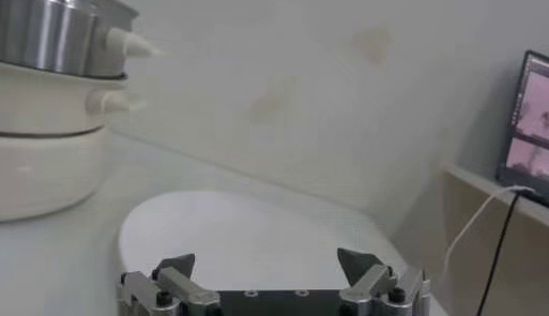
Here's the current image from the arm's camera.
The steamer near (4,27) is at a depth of 25.2cm.
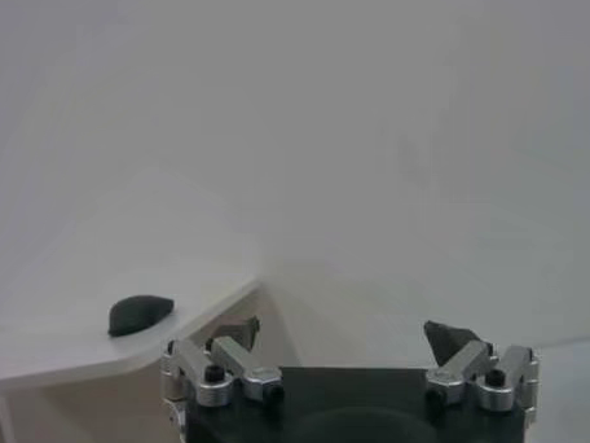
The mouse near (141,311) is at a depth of 57.8cm.
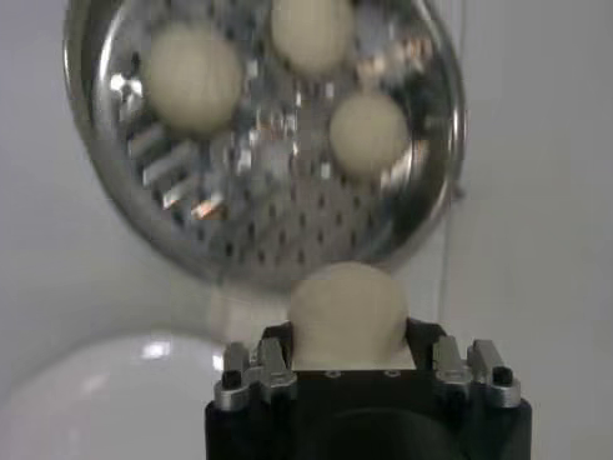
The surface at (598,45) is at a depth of 71.4cm.
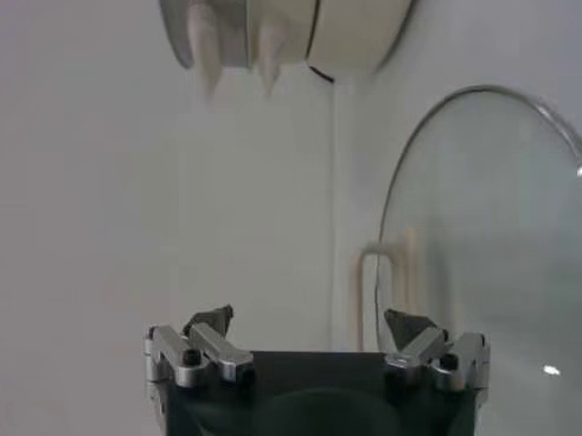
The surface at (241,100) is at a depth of 68.4cm.
